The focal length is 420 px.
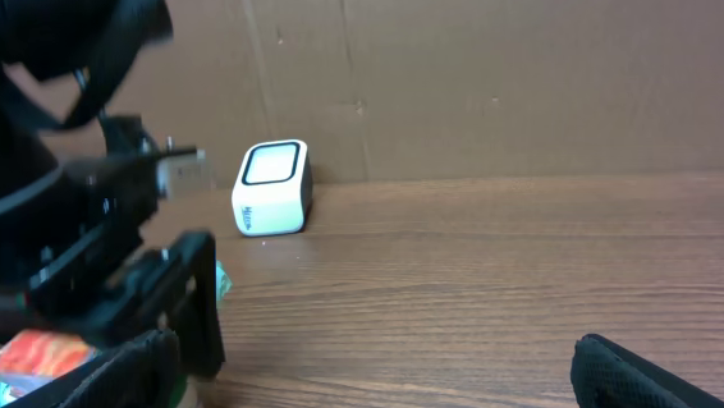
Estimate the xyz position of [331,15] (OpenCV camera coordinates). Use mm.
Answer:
(-40, -254, 560)

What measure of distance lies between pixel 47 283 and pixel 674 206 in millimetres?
574

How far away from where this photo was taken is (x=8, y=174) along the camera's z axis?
0.16 metres

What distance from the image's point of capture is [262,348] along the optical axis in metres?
0.36

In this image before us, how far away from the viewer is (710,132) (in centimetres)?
51.1

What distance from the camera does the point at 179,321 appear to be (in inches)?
7.93

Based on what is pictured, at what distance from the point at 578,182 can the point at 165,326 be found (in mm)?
542

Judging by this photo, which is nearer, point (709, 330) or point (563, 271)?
point (709, 330)

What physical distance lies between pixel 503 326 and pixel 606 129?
0.35 meters

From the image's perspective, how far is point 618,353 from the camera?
7.7 centimetres

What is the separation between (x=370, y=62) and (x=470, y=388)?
0.44 m

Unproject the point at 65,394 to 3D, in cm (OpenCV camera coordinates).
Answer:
(-4.6, 3.0, 6.6)

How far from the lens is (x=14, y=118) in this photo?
0.544 ft

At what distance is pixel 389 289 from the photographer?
1.337ft

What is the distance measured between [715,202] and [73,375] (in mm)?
605

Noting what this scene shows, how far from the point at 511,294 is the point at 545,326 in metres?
0.05

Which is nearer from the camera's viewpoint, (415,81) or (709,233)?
(709,233)

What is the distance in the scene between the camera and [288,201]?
516 millimetres

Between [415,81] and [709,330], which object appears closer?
[709,330]

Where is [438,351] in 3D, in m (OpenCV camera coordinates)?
(0.061, 0.118, 0.330)

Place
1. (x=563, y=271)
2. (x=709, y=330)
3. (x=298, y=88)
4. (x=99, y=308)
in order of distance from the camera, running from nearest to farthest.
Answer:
(x=99, y=308) < (x=709, y=330) < (x=563, y=271) < (x=298, y=88)

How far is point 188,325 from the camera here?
0.688 feet

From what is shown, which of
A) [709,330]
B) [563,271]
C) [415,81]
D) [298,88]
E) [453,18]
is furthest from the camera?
[298,88]
